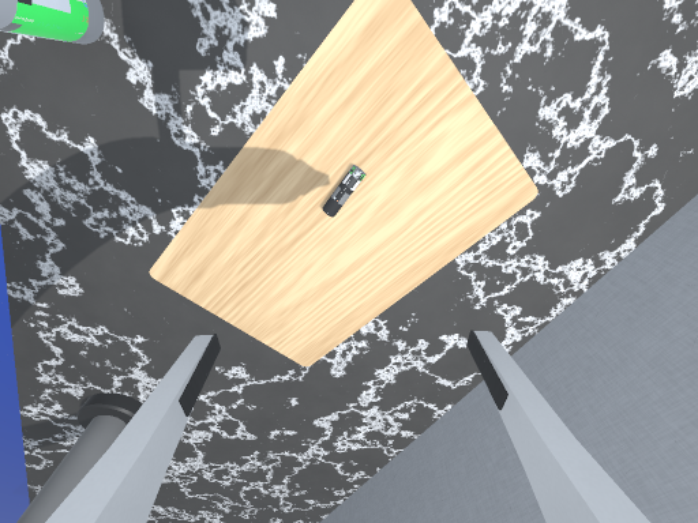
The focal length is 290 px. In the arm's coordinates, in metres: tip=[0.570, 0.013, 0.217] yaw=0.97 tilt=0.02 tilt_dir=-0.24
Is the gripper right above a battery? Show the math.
Battery: pixel (344, 191)
Going straight down, the gripper lands at: (341, 184)
Offset right in the picture ~ 0.003 m
Offset up in the picture ~ -0.006 m
Picture right, in the arm's axes = (cos(yaw), sin(yaw)) = (cos(0.97), sin(0.97)) = (0.565, 0.825)
Picture up, in the arm's axes = (-sin(yaw), cos(yaw)) = (-0.825, 0.565)
Move = offset right * picture right + offset up * picture up = 0.003 * (0.565, 0.825) + (-0.006) * (-0.825, 0.565) = (0.007, -0.001) m
Goal = tip + move = (0.570, 0.013) + (0.007, -0.001) = (0.577, 0.012) m
Length of the move = sqrt(0.007**2 + (-0.001)**2) = 0.007 m
Lined up (within 0.02 m)? 0.007 < 0.02, so yes
